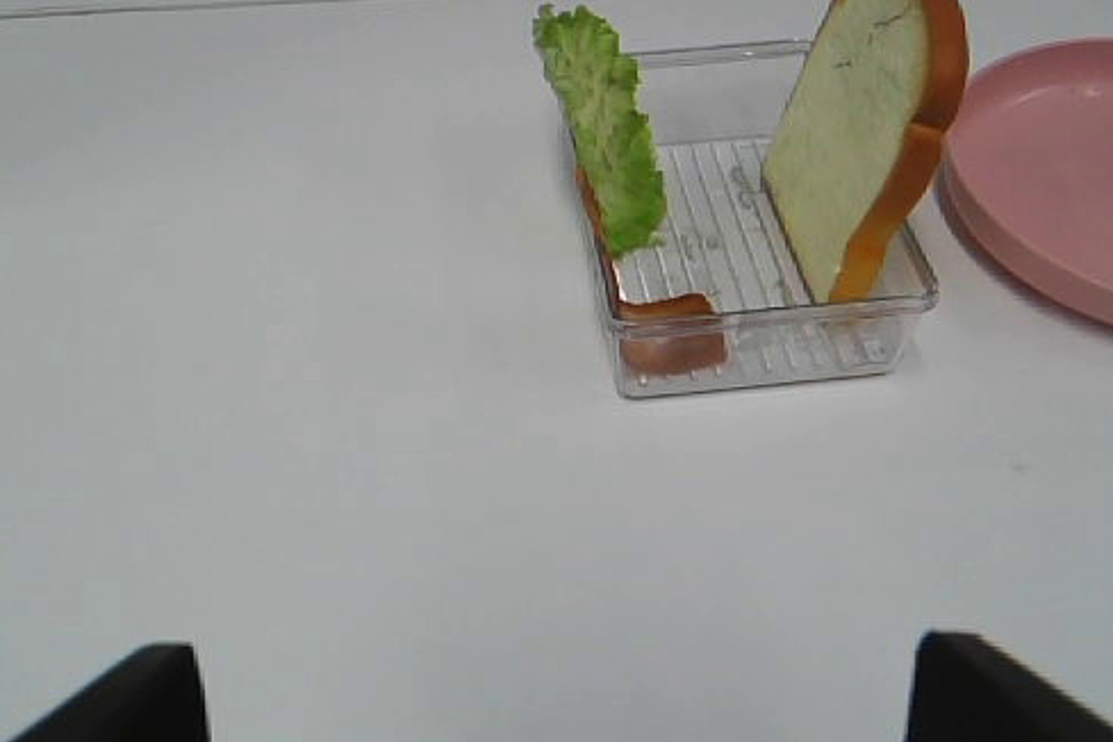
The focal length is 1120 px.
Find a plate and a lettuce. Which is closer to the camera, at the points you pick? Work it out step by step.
Plate: pixel (1111, 165), depth ≈ 56.8 cm
Lettuce: pixel (590, 73), depth ≈ 50.8 cm
Comparison: 50.8 < 56.8
Closer: lettuce
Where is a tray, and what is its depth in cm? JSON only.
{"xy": [711, 101], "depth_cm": 57.5}
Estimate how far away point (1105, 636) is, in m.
0.40
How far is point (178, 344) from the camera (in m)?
0.49
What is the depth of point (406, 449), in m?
0.46
